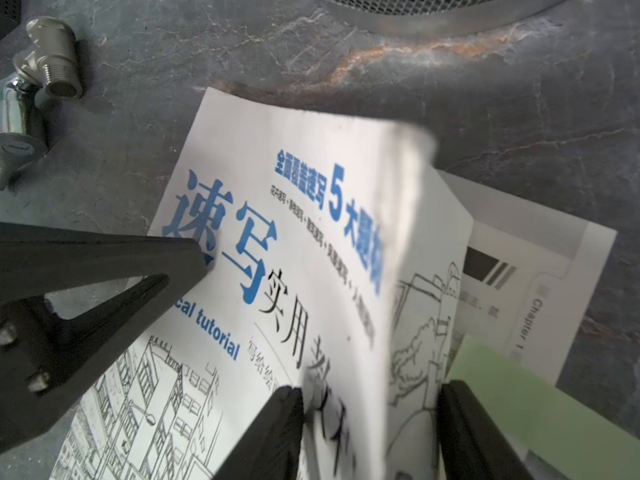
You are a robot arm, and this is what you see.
what correction lines the end effector up with the tap near (46, 63)? horizontal and vertical

Translate 0.222 meters to the left and 0.078 meters up.

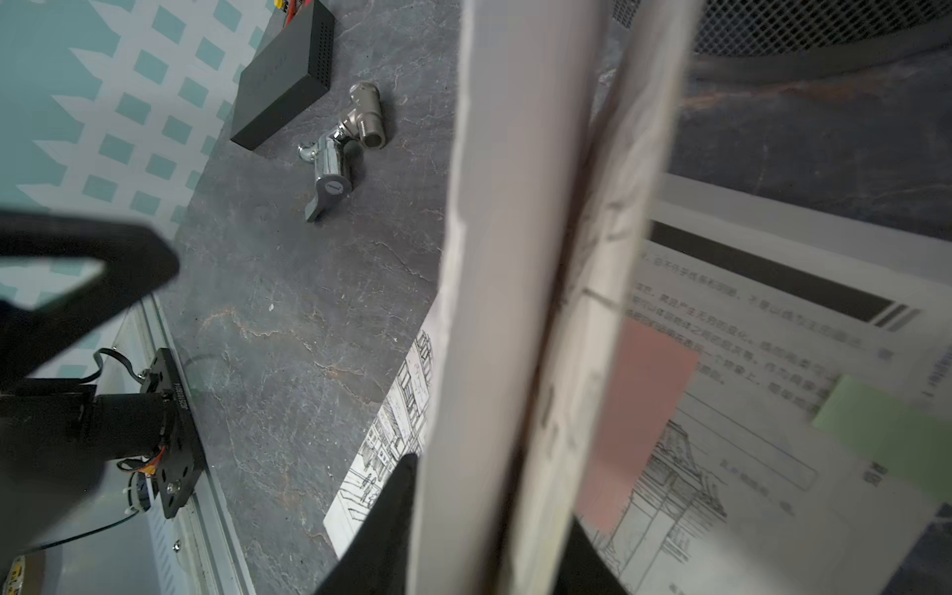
what correction lines the end effector up with the black box near (285, 77)? horizontal and vertical

Translate 0.202 meters to the left and 0.118 meters up.

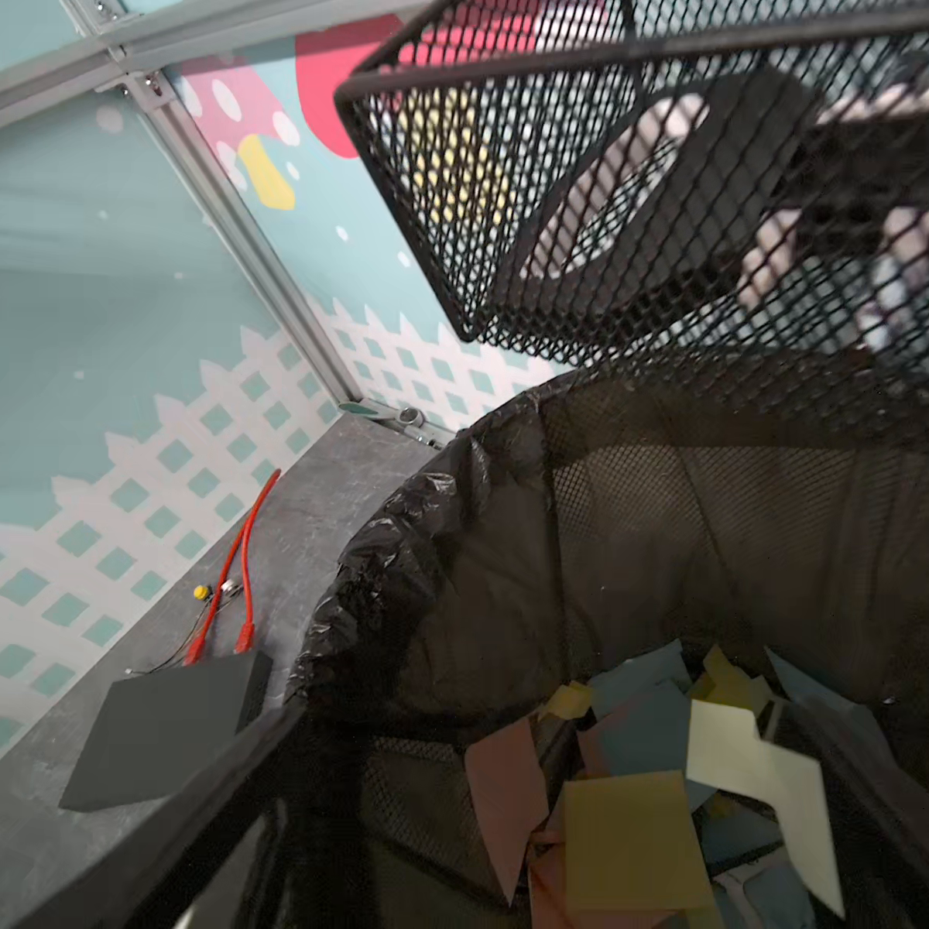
what correction lines the end effector up with the pale yellow sticky note near (634, 859)? horizontal and vertical

Translate 0.051 meters to the right and 0.239 meters down.

